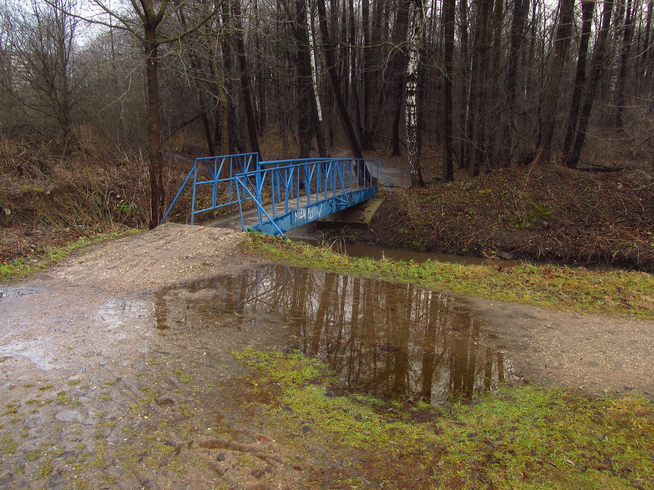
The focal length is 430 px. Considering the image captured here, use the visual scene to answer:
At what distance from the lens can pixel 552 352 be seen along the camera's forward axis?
15.0 feet

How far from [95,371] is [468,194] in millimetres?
12732

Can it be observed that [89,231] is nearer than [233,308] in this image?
No

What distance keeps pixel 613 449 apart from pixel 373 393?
1.75m

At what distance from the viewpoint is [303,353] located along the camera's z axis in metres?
4.42

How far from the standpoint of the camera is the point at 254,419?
3.24 metres

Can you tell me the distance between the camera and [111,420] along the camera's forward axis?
10.4ft

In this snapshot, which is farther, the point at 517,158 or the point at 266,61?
the point at 266,61

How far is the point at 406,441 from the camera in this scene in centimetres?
307

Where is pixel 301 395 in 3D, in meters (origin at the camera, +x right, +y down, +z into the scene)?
(-0.21, 1.25, 3.61)

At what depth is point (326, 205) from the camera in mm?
12281

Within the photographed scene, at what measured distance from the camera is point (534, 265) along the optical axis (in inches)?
433

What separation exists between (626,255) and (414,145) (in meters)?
7.28

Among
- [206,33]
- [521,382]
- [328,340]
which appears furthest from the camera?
[206,33]

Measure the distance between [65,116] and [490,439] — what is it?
16.0 metres

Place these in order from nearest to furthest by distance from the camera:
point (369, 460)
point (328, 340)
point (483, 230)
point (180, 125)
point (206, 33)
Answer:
point (369, 460) < point (328, 340) < point (206, 33) < point (483, 230) < point (180, 125)

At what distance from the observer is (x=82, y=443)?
292cm

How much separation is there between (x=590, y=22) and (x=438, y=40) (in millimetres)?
9005

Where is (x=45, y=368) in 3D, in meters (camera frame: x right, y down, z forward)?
(-2.52, 1.10, 3.87)

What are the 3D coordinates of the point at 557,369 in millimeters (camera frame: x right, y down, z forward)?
(2247, 1217, 4227)

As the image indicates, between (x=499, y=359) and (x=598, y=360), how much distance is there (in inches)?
39.4

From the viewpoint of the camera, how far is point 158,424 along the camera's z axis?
123 inches

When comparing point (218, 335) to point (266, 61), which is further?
point (266, 61)
